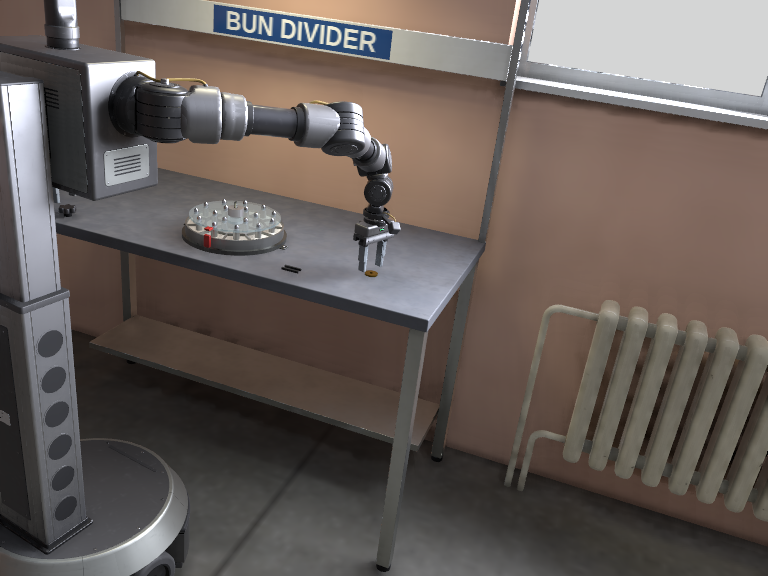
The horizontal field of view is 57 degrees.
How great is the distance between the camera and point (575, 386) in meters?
2.38

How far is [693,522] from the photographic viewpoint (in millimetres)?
2408

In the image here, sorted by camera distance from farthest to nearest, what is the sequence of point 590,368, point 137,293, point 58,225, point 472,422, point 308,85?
point 137,293 → point 472,422 → point 308,85 → point 590,368 → point 58,225

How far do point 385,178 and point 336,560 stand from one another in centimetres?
113.8

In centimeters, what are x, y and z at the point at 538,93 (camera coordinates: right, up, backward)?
(46.1, 58.0, -208.8)

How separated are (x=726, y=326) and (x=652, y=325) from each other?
0.804ft

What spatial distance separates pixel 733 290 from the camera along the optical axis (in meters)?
2.09

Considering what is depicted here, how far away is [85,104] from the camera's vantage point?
4.350ft

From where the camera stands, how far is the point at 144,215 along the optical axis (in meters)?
2.12

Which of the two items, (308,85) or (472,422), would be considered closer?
(308,85)

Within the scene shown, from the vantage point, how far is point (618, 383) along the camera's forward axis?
2143mm

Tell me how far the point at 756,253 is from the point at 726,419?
49.6 centimetres

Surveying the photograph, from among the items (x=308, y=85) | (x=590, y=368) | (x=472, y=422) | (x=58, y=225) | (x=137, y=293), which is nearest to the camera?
(x=58, y=225)

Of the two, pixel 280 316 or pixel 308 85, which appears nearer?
pixel 308 85

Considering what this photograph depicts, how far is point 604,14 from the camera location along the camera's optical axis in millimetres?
2043

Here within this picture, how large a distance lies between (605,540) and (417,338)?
43.02 inches

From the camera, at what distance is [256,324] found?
2.76m

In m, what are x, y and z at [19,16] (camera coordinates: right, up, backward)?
(-1.368, 1.019, -2.629)

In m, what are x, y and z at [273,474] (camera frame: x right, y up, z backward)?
(-0.378, -0.638, -2.395)

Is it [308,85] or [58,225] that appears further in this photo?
[308,85]

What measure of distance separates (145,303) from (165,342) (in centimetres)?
32.6

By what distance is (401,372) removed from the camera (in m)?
2.60

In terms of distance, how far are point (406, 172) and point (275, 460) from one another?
1099 millimetres
